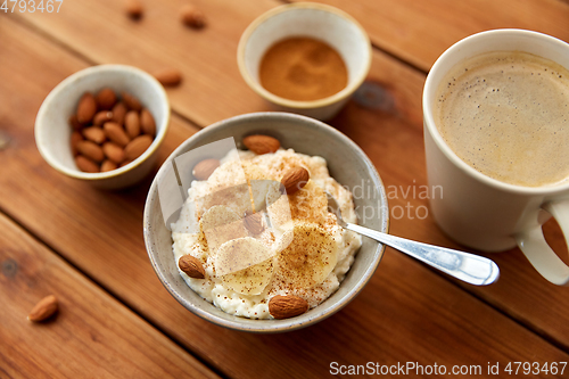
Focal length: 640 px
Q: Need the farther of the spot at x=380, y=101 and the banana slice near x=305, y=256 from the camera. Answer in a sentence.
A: For the spot at x=380, y=101 versus the banana slice near x=305, y=256, the deeper object is the spot at x=380, y=101.
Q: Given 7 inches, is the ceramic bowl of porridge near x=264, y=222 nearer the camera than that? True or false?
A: false
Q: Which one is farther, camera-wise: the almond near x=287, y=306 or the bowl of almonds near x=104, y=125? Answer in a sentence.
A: Checking the almond near x=287, y=306 against the bowl of almonds near x=104, y=125, the farther from the camera turns out to be the bowl of almonds.
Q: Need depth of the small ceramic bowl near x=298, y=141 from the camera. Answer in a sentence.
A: From the viewpoint of this photo, the small ceramic bowl near x=298, y=141 is 15.3 inches away.
